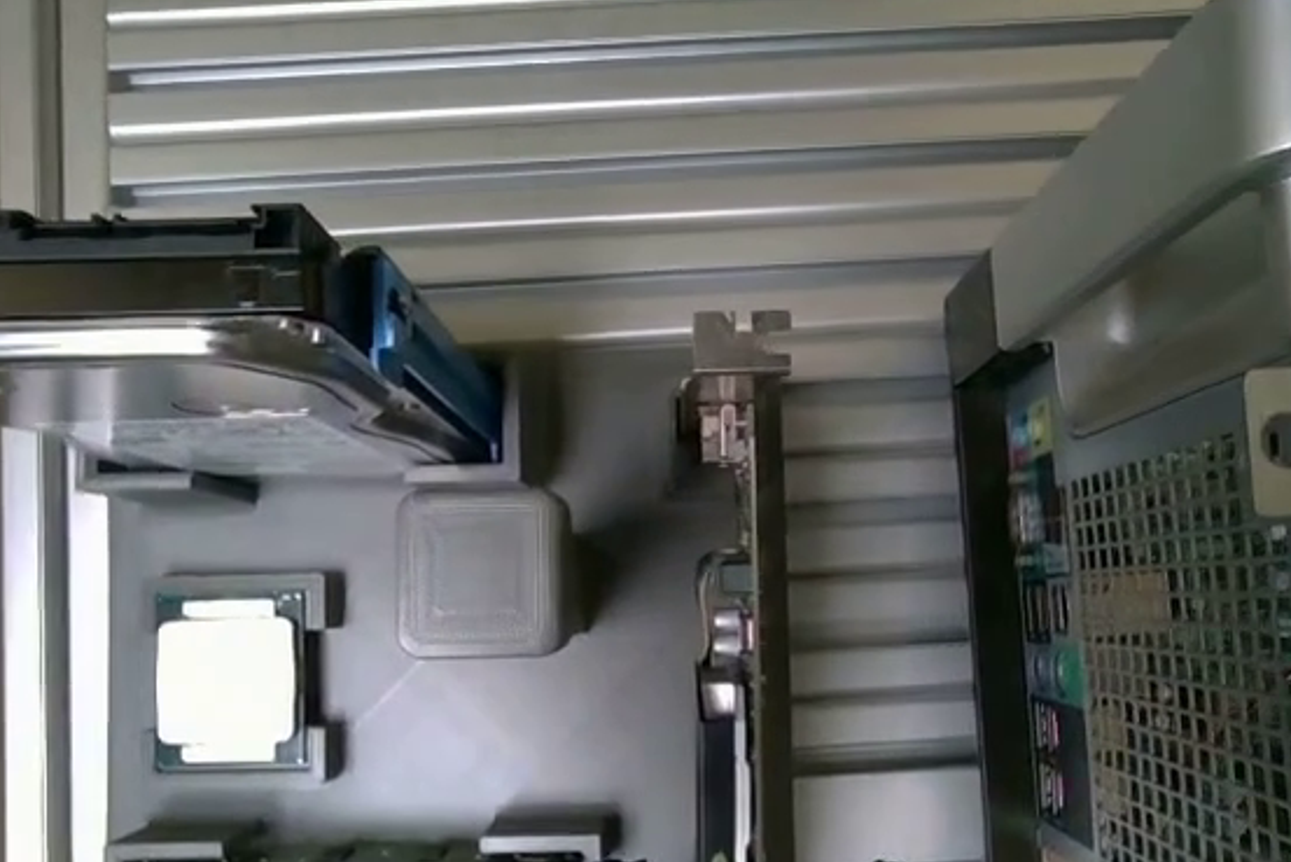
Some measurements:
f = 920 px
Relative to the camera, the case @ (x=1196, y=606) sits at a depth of 0.19 m.
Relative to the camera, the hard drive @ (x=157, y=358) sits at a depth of 0.16 m.
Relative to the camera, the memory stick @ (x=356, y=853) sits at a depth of 0.28 m.
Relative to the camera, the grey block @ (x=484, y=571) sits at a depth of 0.15 m.
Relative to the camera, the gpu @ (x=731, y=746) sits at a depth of 0.22 m.
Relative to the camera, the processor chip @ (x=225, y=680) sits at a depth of 0.28 m.
